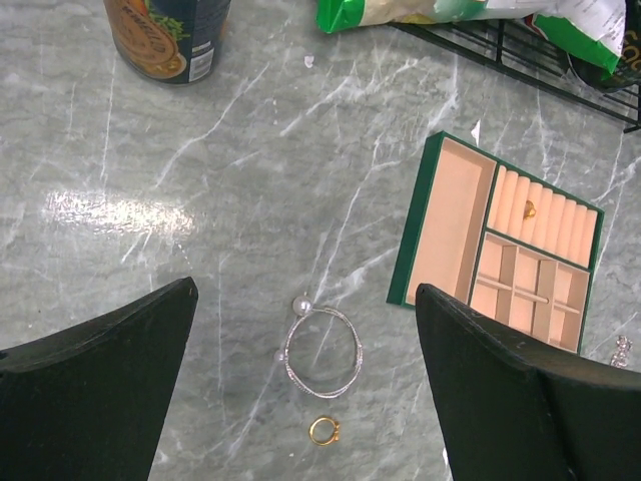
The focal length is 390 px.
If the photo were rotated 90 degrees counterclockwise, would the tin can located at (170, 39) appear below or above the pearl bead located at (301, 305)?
below
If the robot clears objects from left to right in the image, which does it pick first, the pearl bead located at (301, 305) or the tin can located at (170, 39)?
the tin can
